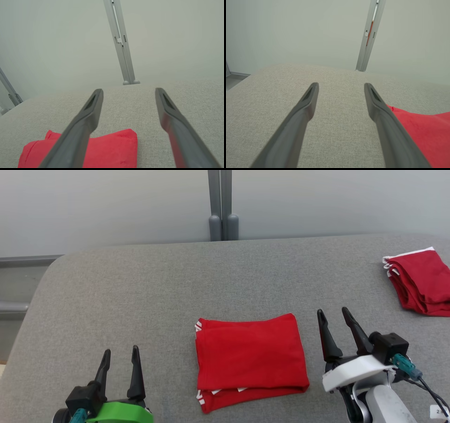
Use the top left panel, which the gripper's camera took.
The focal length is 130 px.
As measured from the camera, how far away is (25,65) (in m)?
1.002

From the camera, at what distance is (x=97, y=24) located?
2.222 ft

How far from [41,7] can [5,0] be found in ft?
0.716

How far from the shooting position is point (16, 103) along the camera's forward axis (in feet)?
4.043

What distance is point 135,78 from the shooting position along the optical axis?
785mm

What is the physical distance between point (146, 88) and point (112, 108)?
133mm

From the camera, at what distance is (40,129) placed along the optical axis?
0.371 meters

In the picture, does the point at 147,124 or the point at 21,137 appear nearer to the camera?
the point at 147,124

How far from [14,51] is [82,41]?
527 millimetres

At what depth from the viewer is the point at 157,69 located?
2.328 ft

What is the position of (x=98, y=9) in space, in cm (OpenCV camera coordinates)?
(-6.3, -35.8, 63.0)

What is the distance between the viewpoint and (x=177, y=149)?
65mm

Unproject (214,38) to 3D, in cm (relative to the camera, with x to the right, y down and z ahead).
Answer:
(46.8, -20.6, 55.4)

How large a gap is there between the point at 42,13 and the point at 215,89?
84.3cm

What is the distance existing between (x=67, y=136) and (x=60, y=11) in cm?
77.2

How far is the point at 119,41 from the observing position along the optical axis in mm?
693

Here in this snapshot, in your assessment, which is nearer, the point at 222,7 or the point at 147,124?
the point at 147,124

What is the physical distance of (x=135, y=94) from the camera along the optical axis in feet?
1.284

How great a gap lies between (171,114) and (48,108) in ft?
1.552

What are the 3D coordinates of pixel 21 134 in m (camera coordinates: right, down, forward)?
(-0.244, 0.137, 0.376)

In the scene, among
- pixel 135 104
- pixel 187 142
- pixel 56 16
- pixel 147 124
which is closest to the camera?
pixel 187 142

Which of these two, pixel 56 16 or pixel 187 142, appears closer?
pixel 187 142

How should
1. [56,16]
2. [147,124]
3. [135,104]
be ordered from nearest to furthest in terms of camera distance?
[147,124] < [135,104] < [56,16]
